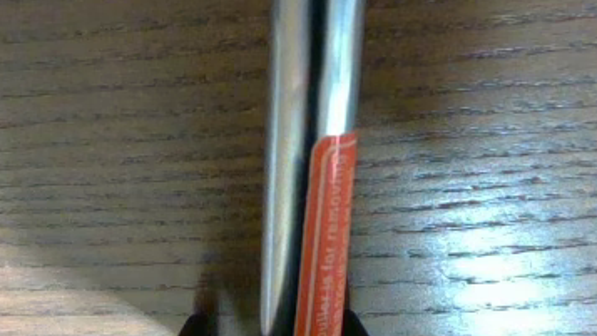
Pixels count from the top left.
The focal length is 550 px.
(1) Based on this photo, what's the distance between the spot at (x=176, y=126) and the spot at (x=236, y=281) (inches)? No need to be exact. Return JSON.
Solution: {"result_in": 1}
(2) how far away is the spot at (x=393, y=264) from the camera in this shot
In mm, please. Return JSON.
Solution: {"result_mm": 92}
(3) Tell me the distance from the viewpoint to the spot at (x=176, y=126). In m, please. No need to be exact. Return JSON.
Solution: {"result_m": 0.08}
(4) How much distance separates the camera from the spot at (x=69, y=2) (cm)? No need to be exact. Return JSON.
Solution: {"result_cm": 8}
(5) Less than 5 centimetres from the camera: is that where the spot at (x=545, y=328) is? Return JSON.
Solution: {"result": false}
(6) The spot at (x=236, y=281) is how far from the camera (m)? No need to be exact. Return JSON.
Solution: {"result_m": 0.09}
